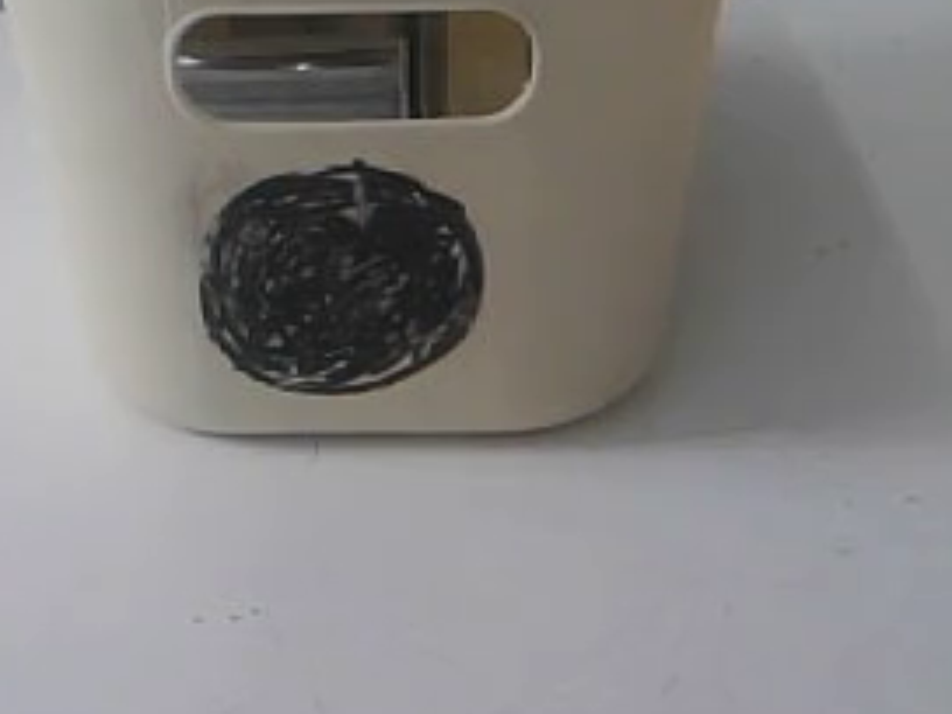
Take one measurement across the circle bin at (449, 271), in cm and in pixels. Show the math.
Real size: about 15.6 cm
Edges: (26, 80), (708, 80)
Size in the image = 708 - 26 = 682 px
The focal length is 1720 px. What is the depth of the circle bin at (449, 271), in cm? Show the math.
Distance = focal length * real size / size in the image = 1720 * 15.6 / 682 = 39.3 cm
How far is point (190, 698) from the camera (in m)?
0.37
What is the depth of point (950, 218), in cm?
52.7
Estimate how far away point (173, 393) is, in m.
0.44
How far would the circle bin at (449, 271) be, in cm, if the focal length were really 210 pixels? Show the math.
Distance = focal length * real size / size in the image = 210 * 15.6 / 682 = 4.8 cm
